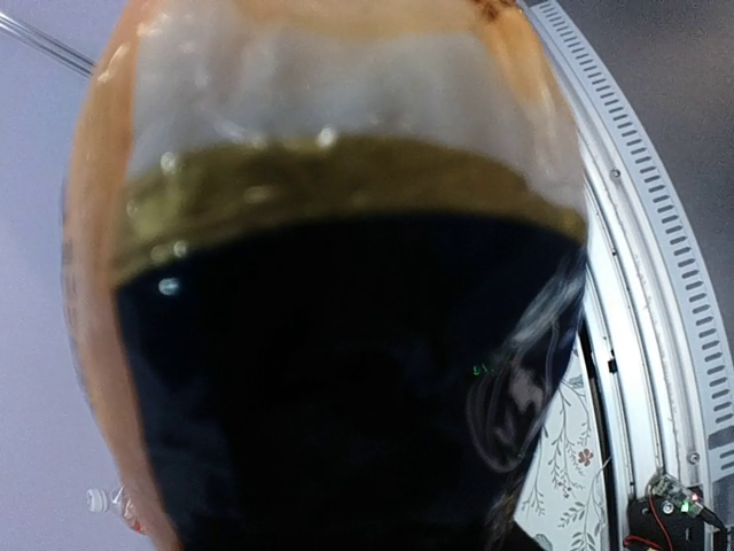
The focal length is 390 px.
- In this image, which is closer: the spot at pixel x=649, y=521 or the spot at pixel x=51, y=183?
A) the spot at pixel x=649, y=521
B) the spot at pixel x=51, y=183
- A
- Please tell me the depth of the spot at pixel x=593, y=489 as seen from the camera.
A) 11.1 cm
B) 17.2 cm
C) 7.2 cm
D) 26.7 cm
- D
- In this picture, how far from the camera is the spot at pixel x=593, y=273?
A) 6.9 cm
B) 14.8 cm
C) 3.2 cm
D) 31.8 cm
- D
